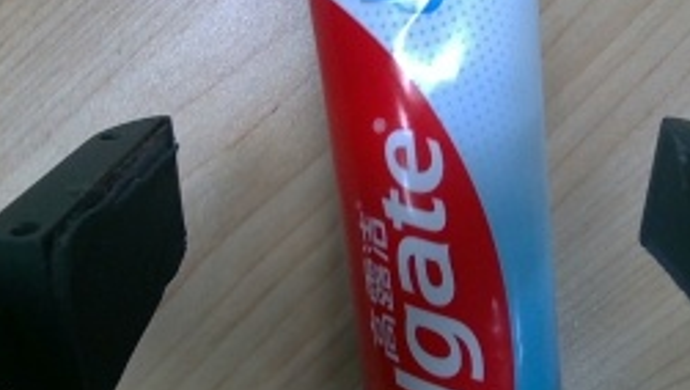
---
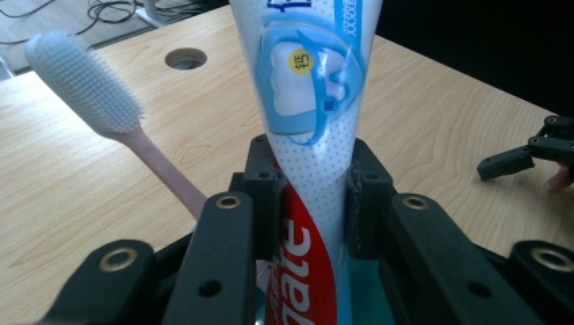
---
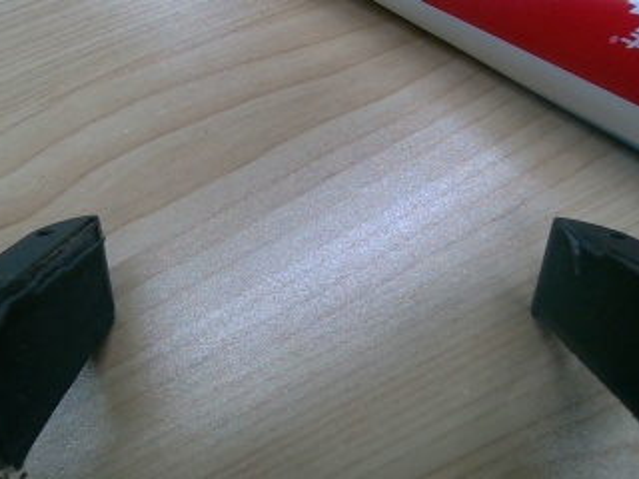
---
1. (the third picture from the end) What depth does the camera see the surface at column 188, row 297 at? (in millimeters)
Depth: 136 millimetres.
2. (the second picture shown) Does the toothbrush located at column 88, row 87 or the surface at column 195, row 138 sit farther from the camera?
The surface at column 195, row 138 is more distant.
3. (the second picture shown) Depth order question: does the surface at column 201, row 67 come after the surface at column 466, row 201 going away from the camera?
yep
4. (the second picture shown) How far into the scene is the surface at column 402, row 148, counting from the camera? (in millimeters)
290 millimetres.
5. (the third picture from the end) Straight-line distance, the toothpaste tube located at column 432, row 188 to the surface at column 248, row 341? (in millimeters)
It's about 63 millimetres.
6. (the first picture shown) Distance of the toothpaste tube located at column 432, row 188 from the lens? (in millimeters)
The toothpaste tube located at column 432, row 188 sits about 100 millimetres away.
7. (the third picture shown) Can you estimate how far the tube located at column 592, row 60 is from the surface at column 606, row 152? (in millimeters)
Close to 28 millimetres.
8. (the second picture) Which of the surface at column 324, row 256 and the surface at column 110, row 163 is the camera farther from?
The more distant is the surface at column 110, row 163.
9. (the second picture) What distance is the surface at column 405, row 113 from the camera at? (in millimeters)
The camera is 326 millimetres from the surface at column 405, row 113.
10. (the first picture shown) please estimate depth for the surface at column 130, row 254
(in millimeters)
Maybe 84 millimetres.
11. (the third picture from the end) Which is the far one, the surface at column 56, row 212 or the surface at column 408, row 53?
I think the surface at column 408, row 53.
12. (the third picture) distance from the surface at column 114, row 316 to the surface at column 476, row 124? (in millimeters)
Roughly 105 millimetres in a straight line.
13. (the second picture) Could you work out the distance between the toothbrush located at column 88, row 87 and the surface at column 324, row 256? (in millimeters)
81 millimetres
